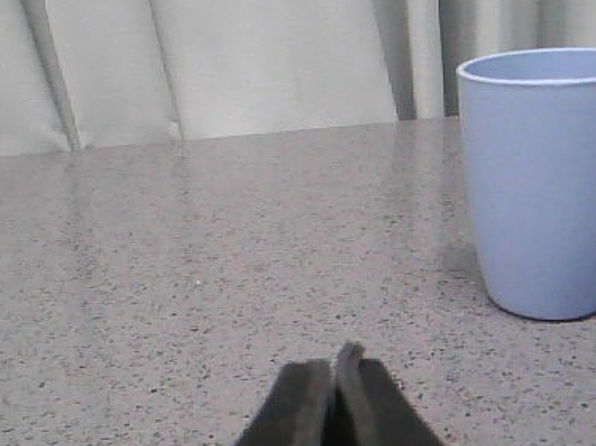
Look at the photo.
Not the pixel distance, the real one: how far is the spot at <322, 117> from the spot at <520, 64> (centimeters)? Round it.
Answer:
34 centimeters
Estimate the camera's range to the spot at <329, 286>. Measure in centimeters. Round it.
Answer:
38 centimeters
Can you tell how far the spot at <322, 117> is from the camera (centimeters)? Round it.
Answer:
68 centimeters
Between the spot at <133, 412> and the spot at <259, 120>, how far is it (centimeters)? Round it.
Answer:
42 centimeters
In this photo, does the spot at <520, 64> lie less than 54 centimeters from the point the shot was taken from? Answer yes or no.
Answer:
Yes
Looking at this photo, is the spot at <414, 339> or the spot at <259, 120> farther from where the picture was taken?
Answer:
The spot at <259, 120>
